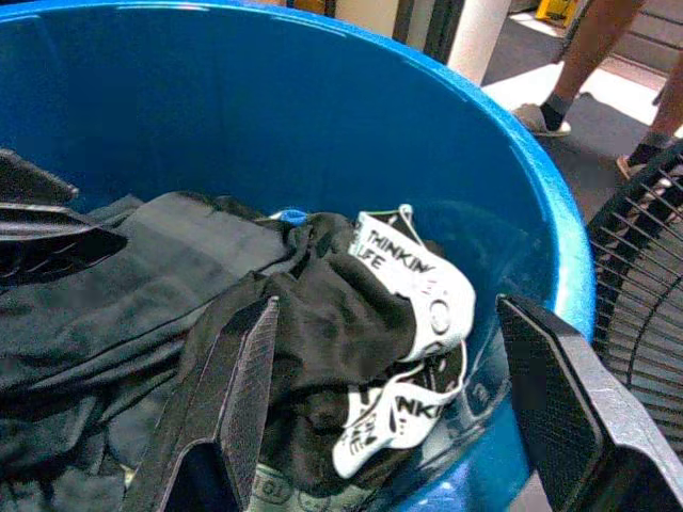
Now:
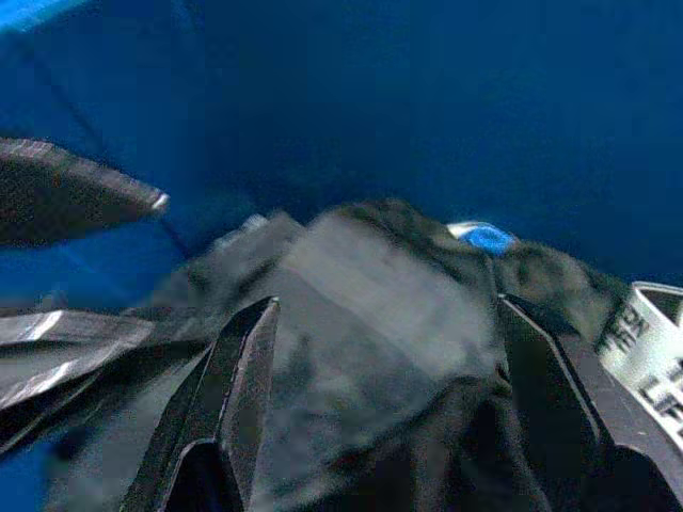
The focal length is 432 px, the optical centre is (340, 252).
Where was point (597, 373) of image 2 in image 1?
on the gripper
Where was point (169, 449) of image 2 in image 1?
on the gripper
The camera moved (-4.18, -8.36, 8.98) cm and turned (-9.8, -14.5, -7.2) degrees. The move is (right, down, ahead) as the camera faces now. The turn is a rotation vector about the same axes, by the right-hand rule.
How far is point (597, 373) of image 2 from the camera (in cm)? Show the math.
Match in image 1: it moves with the camera, so can't triangulate
Depth ≈ 7.5 cm
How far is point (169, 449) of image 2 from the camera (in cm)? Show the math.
Match in image 1: it moves with the camera, so can't triangulate
Depth ≈ 6.5 cm
